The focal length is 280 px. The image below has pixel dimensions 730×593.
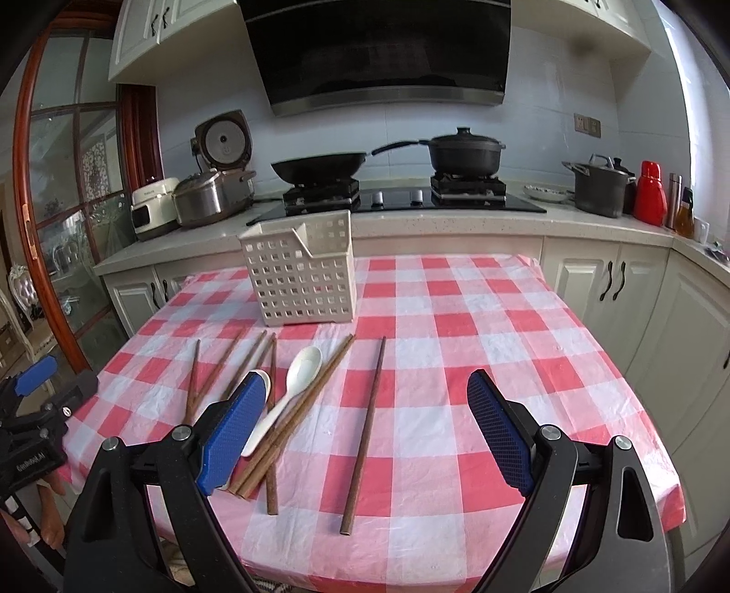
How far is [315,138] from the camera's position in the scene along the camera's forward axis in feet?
3.348

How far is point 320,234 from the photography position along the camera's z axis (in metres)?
0.424

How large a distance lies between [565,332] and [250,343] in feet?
1.512

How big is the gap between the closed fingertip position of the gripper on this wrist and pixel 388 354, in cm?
21.8

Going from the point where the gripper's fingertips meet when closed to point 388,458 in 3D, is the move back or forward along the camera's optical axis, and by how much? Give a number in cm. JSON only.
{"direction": "forward", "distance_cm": 8.9}

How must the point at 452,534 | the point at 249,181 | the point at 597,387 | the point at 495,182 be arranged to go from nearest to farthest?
1. the point at 452,534
2. the point at 597,387
3. the point at 495,182
4. the point at 249,181

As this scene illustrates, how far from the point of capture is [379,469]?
8.25 inches

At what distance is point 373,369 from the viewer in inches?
12.70

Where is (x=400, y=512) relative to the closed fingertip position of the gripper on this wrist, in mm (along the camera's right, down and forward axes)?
(25, 125, 42)

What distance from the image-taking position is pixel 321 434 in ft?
0.809

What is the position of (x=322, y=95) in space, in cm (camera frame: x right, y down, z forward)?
(-16.6, -77.3, 83.8)

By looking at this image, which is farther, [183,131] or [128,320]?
[183,131]

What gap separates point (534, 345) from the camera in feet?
1.052

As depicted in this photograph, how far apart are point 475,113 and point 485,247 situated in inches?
29.11

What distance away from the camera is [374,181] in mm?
1095

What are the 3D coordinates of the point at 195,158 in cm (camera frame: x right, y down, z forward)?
(-83.2, -69.9, 105.9)

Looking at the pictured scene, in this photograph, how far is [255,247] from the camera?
0.354 meters

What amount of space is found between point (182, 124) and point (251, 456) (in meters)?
1.516

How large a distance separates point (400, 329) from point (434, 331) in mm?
46

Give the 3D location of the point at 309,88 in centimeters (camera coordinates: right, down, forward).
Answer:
(-21.1, -78.9, 80.8)

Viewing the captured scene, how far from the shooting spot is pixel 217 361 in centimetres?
35.2

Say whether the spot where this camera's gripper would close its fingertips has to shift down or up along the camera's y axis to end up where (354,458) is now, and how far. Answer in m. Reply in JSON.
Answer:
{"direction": "down", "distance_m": 0.102}

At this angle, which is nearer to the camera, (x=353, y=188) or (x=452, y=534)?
(x=452, y=534)

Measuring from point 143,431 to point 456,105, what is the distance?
4.372 ft

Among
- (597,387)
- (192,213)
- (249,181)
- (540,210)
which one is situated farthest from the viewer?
(249,181)

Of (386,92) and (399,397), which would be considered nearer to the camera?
(399,397)

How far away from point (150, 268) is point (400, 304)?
2.658ft
